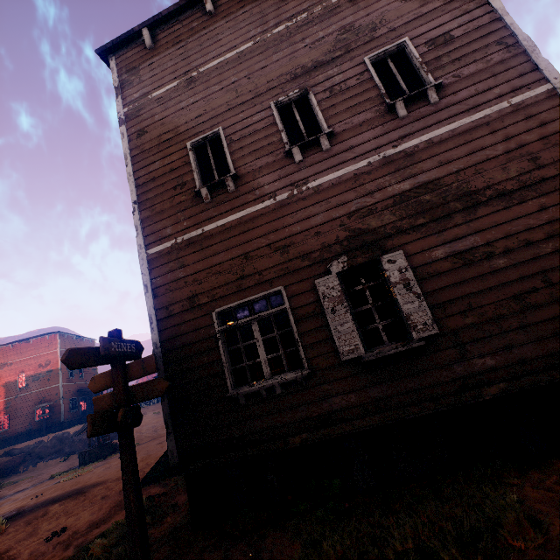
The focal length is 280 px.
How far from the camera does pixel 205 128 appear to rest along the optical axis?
620 cm

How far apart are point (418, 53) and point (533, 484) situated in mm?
6881

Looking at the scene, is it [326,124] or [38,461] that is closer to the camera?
[326,124]

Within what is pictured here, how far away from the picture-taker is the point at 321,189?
516 centimetres

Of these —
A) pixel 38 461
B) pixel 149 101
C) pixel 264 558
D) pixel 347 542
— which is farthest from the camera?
pixel 38 461

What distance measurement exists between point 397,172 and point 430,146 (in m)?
0.70

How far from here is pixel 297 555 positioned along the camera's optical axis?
2.99m

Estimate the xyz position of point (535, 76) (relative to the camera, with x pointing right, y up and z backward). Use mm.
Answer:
(4231, 3363, -4629)

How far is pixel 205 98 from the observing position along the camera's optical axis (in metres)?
6.42

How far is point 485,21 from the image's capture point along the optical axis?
16.6ft

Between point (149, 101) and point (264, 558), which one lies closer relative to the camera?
point (264, 558)

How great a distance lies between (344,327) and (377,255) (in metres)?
1.30

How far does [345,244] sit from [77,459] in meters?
27.3

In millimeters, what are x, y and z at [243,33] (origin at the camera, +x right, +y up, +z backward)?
(-847, 5745, -6531)

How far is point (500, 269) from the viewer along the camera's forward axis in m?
4.15

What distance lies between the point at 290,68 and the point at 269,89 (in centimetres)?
63

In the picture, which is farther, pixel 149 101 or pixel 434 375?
pixel 149 101

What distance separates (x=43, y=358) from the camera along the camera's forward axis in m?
32.7

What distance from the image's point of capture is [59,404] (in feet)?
103

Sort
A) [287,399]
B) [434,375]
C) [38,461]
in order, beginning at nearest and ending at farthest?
[434,375], [287,399], [38,461]

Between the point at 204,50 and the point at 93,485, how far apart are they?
14531 mm

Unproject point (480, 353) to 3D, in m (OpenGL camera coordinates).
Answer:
(2.85, -1.05, -3.97)

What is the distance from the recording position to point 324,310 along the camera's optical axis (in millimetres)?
4664
